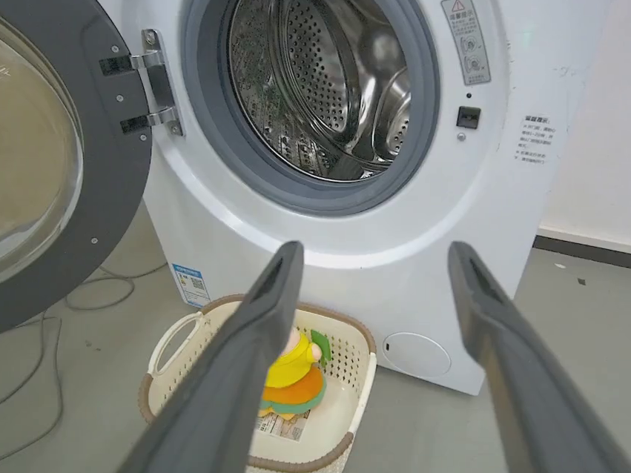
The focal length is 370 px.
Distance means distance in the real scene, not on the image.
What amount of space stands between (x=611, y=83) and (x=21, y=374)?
4.262 feet

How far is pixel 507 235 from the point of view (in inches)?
15.71

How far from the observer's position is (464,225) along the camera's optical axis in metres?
0.418

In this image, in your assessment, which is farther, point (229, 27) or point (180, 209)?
point (180, 209)

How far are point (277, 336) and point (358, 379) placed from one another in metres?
0.548

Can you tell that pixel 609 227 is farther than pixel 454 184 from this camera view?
Yes

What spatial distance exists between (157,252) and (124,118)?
0.605 meters

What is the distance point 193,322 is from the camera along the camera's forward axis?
0.809 meters

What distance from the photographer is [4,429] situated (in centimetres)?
66.0

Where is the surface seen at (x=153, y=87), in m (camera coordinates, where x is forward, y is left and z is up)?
(0.518, 0.217, 0.202)

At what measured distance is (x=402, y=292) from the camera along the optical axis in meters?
0.523

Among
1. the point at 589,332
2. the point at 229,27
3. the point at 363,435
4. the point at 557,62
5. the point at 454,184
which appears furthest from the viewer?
the point at 589,332

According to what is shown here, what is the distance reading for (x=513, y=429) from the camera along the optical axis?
62 mm

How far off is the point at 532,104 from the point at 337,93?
1.839 feet

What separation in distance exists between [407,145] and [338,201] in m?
0.133

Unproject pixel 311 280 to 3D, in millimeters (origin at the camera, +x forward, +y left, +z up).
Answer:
(591, 6, -71)

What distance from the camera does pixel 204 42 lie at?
479 mm

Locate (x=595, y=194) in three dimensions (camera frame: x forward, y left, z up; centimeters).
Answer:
(76.8, -66.0, 9.9)

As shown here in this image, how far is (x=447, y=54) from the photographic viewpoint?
0.346m

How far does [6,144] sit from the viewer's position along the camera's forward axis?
405mm

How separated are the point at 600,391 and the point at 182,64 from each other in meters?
0.860

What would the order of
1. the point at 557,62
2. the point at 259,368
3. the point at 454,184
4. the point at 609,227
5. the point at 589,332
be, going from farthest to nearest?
the point at 609,227 → the point at 589,332 → the point at 454,184 → the point at 557,62 → the point at 259,368

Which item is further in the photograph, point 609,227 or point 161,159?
point 609,227
